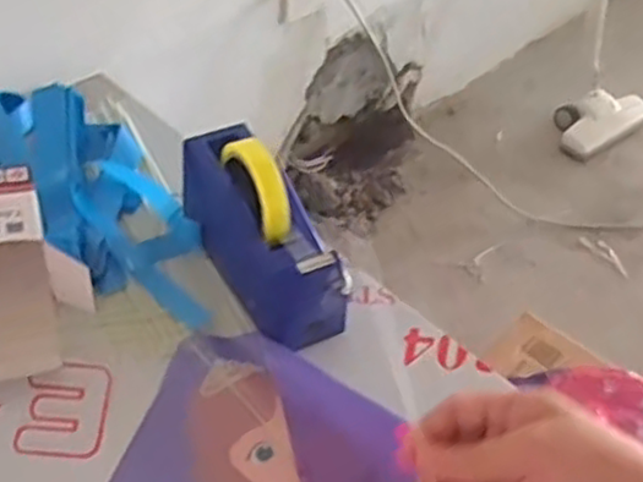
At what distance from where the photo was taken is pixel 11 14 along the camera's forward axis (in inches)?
35.65

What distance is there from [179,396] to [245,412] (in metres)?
0.056

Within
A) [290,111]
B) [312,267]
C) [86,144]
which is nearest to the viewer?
[312,267]

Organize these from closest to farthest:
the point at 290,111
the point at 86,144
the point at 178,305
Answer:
the point at 178,305
the point at 86,144
the point at 290,111

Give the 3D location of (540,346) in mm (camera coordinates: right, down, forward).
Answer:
(301, 148, 1145)

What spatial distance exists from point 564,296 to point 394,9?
559 mm

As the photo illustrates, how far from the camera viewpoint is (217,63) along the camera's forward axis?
114.9 centimetres

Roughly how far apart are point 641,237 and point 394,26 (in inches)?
22.81

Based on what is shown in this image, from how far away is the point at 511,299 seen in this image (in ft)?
4.645

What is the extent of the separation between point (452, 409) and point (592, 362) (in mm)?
782

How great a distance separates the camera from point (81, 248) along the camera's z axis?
740 millimetres

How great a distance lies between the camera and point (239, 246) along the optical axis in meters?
0.728

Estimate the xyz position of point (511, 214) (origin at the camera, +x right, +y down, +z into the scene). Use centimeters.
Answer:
(34.0, -4.3, 152.3)

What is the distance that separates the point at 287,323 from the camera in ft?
2.322

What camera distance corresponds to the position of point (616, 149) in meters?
1.677

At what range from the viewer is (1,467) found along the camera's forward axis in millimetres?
601

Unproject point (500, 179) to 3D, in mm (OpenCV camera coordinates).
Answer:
(348, -116, 1663)

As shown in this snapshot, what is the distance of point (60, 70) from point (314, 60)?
0.500m

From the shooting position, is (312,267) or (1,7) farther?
(1,7)

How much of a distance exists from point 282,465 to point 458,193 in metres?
1.000

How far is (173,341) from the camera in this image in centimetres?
69.5

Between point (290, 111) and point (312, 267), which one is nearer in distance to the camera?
point (312, 267)
